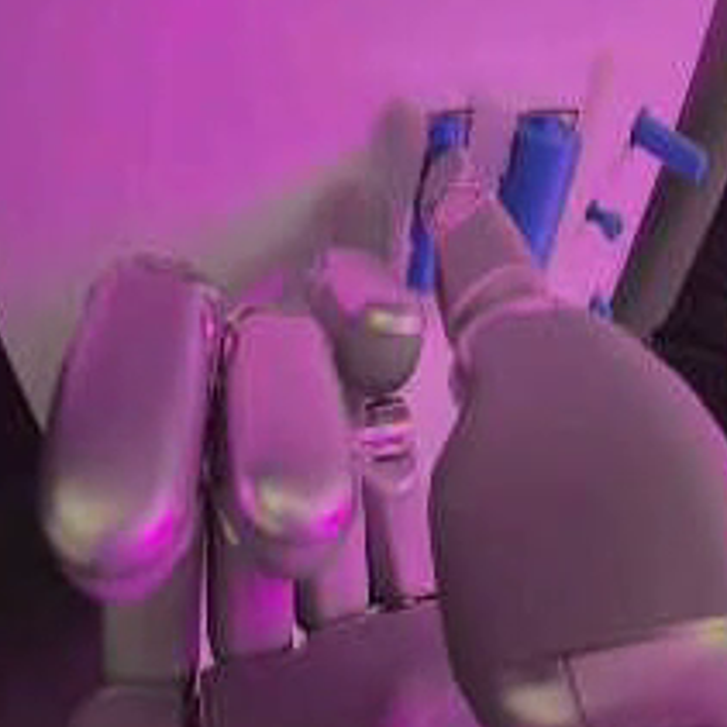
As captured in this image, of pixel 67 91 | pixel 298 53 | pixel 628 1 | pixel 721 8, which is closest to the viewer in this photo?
pixel 67 91

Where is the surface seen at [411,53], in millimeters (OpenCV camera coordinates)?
(12, -71, 122)

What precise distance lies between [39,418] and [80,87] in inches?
2.59

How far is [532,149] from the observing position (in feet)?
0.455

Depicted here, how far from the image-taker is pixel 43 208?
0.279 feet

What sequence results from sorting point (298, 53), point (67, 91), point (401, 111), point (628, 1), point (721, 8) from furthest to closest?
point (721, 8), point (628, 1), point (401, 111), point (298, 53), point (67, 91)

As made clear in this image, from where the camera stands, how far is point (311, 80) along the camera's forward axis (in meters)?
0.110

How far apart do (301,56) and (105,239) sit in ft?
0.189

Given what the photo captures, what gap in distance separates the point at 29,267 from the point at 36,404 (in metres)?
0.030

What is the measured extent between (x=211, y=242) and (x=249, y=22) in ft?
0.145

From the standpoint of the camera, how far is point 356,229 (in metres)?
0.144

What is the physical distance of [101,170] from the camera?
0.295 feet

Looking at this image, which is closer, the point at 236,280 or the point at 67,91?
the point at 67,91

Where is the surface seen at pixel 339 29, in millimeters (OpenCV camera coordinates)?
(-8, -67, 106)

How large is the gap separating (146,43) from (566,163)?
12.9cm

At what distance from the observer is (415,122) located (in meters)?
0.136

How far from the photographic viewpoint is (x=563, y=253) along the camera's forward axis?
243 millimetres

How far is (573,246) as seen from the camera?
24.9 centimetres

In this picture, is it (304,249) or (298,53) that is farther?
(304,249)

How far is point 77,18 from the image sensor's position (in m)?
0.072

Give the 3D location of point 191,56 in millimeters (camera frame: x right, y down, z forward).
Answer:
(-39, -52, 89)

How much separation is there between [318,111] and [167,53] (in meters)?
0.042

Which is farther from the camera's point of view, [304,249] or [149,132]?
[304,249]
